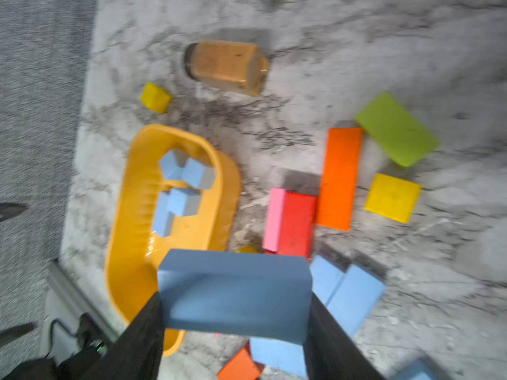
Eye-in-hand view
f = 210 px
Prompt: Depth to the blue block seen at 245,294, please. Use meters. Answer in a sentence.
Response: The camera is separated from the blue block seen at 245,294 by 0.086 m.

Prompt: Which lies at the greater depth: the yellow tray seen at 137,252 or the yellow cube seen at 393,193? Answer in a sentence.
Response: Between the yellow tray seen at 137,252 and the yellow cube seen at 393,193, the greater distance from the camera belongs to the yellow tray.

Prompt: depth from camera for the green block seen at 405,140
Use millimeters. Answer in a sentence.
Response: Relative to the camera, the green block seen at 405,140 sits at a depth of 176 mm.

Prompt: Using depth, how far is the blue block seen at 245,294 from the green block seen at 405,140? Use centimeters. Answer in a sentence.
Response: From the blue block seen at 245,294 to the green block seen at 405,140 it is 18.1 cm.

